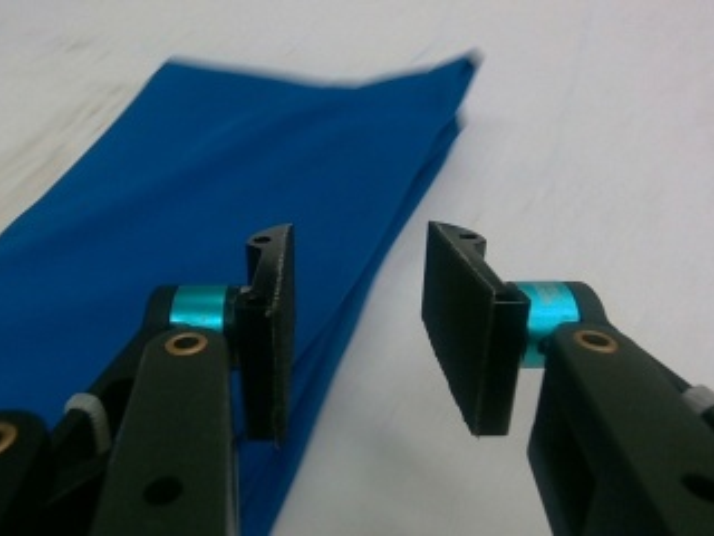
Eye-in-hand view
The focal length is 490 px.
(1) Range to the point at (652, 213) (cm)?
Solution: 18.3
(2) From where this photo was taken, how far away is the point at (280, 23) (cm)?
Solution: 29.2
(3) Say how much deeper the point at (418, 389) sits than the point at (264, 235). [cm]
Solution: 4.7
(4) How far away from the viewer does the point at (380, 378) sit (cm)?
Solution: 15.3
